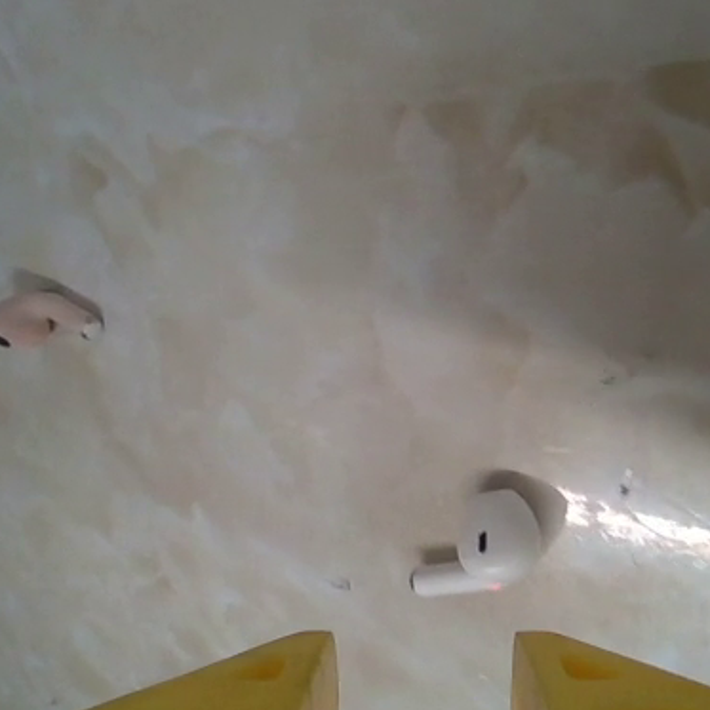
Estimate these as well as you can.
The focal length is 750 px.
1. Which direction, right or left, should a viewer glance to move from the white earbud @ <482, 545> over to the pinkish earbud @ <33, 315> in this picture?
Left.
2. If a flashlight at the pinkish earbud @ <33, 315> were aimed straight at the white earbud @ <482, 545>, which way across the photo would its beam point, left or right?
Right.
